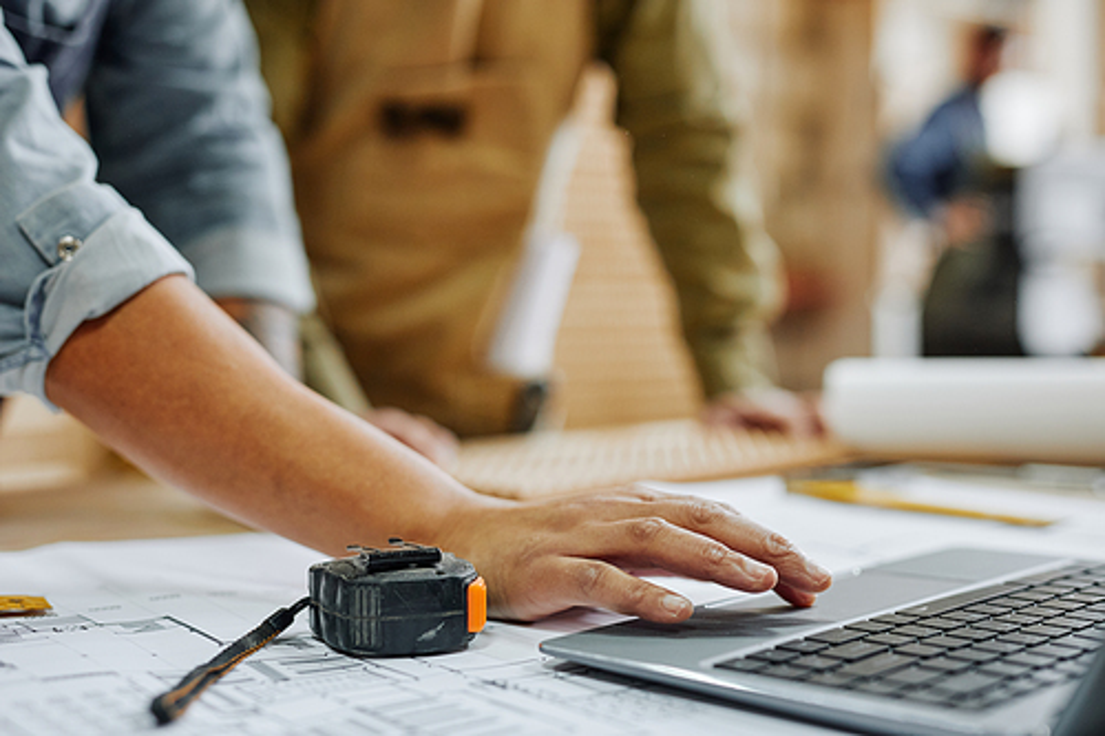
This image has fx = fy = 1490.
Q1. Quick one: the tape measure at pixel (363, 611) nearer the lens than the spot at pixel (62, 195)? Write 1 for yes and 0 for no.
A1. 1

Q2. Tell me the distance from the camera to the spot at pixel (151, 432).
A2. 0.678 meters

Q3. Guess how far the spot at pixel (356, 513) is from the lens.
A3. 0.682 meters

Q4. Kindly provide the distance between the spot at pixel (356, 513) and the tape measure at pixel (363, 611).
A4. 0.097 meters

